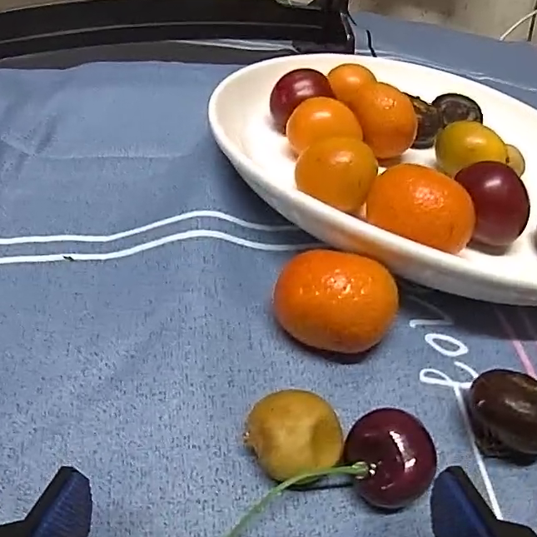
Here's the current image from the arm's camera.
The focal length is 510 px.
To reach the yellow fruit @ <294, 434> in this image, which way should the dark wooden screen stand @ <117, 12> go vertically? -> down
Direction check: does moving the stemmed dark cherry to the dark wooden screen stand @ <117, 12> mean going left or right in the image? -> left
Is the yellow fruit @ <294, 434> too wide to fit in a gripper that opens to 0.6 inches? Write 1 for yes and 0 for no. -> 1
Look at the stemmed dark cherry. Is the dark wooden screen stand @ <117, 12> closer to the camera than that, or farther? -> farther
